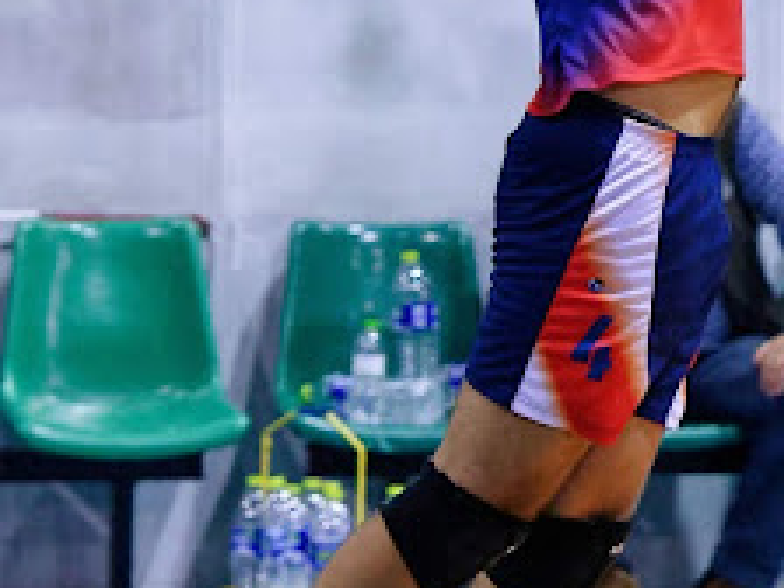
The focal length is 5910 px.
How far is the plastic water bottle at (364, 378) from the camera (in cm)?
1617.1
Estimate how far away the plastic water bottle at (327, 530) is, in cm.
1599.3
